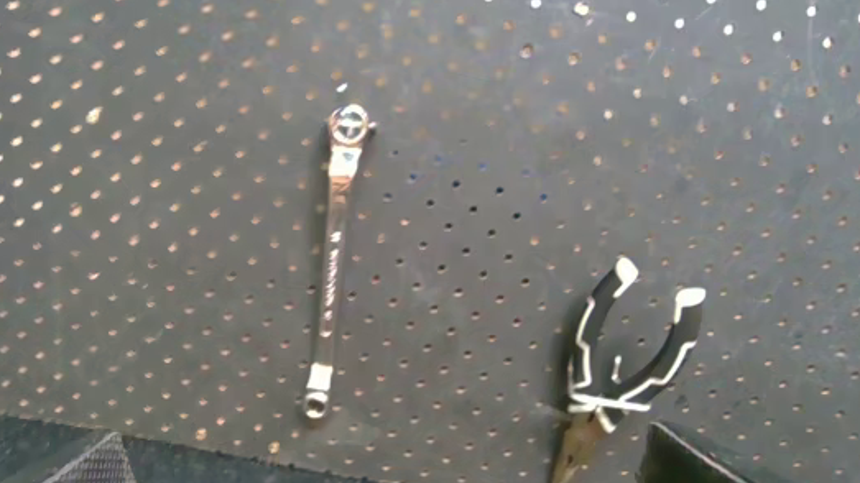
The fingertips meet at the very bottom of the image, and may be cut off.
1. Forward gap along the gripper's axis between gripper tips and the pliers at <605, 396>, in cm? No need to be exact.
18 cm.
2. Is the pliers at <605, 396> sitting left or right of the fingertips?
Right.
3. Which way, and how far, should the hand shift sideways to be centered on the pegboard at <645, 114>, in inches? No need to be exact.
5 in right.
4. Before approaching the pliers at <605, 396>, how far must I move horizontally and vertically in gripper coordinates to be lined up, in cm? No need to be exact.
13 cm right, then 13 cm down.
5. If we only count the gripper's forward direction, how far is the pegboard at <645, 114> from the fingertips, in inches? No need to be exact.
9 in.
